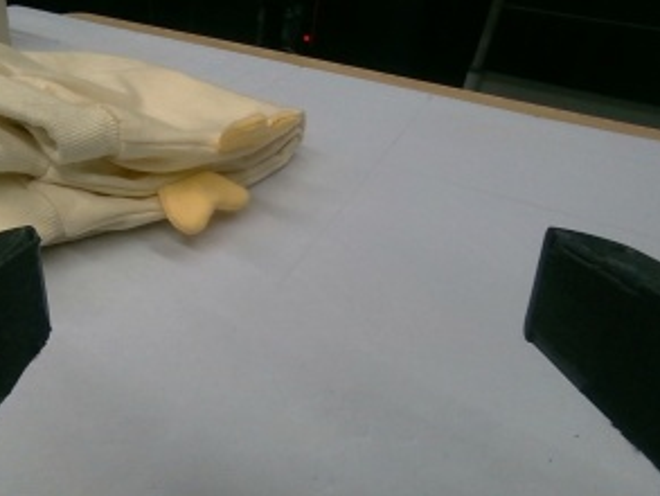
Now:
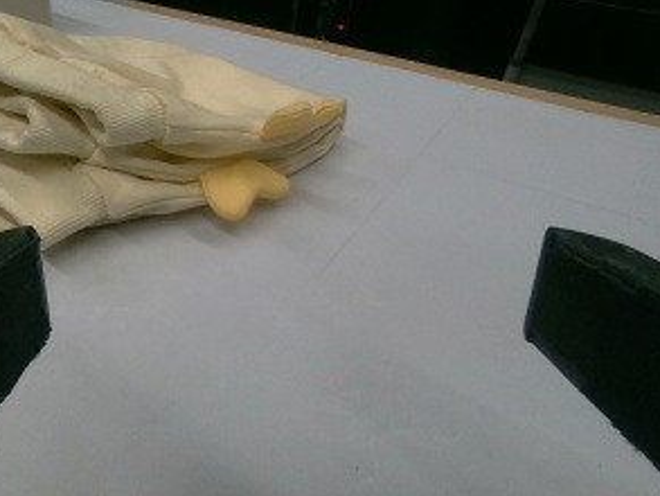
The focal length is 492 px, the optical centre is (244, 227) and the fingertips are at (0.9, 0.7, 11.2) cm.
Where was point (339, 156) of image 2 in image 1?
[298, 166]
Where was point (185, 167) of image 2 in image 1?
[143, 182]
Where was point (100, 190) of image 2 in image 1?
[55, 208]
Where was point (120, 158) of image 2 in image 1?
[75, 175]
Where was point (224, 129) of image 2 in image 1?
[180, 143]
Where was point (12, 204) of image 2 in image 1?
out of view
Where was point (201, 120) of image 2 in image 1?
[157, 135]
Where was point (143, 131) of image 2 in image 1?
[97, 147]
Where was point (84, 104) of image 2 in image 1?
[35, 122]
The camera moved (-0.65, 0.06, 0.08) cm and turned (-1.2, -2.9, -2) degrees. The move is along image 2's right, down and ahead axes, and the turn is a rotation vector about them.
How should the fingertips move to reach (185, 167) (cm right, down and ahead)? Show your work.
Same point in image 1: (143, 182)
Lens distortion: small
Without the rotation = (143, 182) rotated by (1.2, 2.9, 2) degrees = (170, 169)
Parallax in x = 170 - 185 = -15 px
Pixels from centre = 170 - 244 = -74 px
Depth = (focal length × move right - pixels from centre × move ahead) / parallax = (492 × (-0.65) - (-74) × 0.08) / (-15) = (-319.8 - (-5.92)) / (-15) = -313.88 / (-15) = 20.9 cm
Right of the camera = (x - centre x) × depth / focal length = (185 - 244) × 20.9 / 492 = -2.5 cm
Down from the camera = (y - centre y) × depth / focal length = (167 - 227) × 20.9 / 492 = -2.5 cm
From the fingertips = (right, down, depth) - fingertips = (-2.5, -2.5, 20.9) - (0.9, 0.7, 11.2) = (-3.4, -3.2, 9.7) cm
Between the fingers? no
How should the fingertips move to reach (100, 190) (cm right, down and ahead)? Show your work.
Same point in image 1: (55, 208)
Lens distortion: small
Without the rotation = (55, 208) rotated by (1.2, 2.9, 2) degrees = (84, 192)
Parallax in x = 84 - 100 = -16 px
Pixels from centre = 84 - 244 = -160 px
Depth = (focal length × move right - pixels from centre × move ahead) / parallax = (492 × (-0.65) - (-160) × 0.08) / (-16) = (-319.8 - (-12.8)) / (-16) = -307 / (-16) = 19.2 cm
Right of the camera = (x - centre x) × depth / focal length = (100 - 244) × 19.2 / 492 = -5.6 cm
Down from the camera = (y - centre y) × depth / focal length = (190 - 227) × 19.2 / 492 = -1.4 cm
From the fingertips = (right, down, depth) - fingertips = (-5.6, -1.4, 19.2) - (0.9, 0.7, 11.2) = (-6.5, -2.1, 8.0) cm
Between the fingers? no
